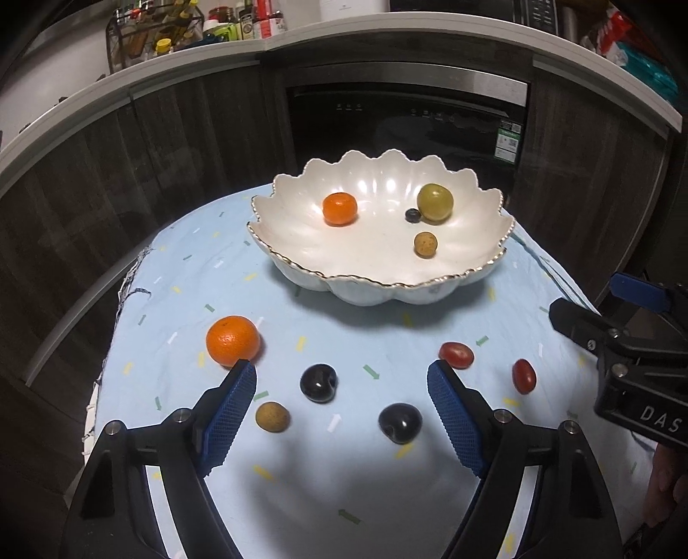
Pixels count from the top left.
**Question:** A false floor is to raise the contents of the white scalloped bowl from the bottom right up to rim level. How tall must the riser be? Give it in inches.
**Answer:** Around 2.4 inches

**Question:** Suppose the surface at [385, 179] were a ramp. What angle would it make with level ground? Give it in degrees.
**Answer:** Around 44°

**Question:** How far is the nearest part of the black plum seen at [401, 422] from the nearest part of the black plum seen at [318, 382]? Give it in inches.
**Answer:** Around 1.5 inches

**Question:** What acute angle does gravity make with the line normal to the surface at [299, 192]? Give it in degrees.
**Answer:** Around 54°

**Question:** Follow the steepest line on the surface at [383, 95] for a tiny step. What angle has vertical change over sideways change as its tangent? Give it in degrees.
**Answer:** Around 87°

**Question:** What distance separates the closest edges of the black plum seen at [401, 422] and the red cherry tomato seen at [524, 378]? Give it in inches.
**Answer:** Around 3.5 inches

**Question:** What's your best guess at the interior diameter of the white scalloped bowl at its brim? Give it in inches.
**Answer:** Around 10.8 inches

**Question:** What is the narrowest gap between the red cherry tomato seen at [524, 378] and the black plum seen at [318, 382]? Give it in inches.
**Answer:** Around 5.7 inches

